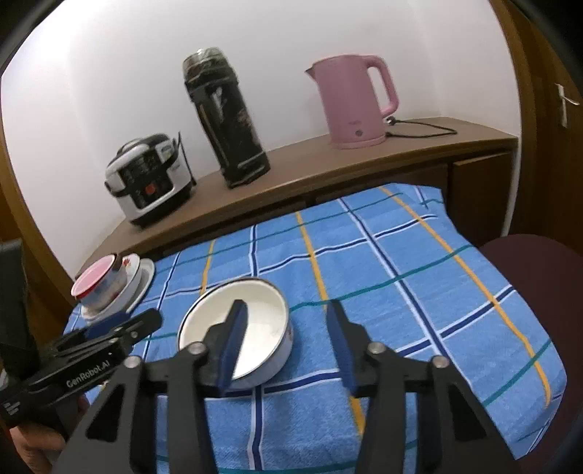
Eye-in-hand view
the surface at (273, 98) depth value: 24.6 in
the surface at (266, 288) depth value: 7.9 in
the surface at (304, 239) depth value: 12.4 in
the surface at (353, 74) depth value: 14.5 in
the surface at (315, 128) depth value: 27.3 in
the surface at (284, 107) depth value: 25.4 in
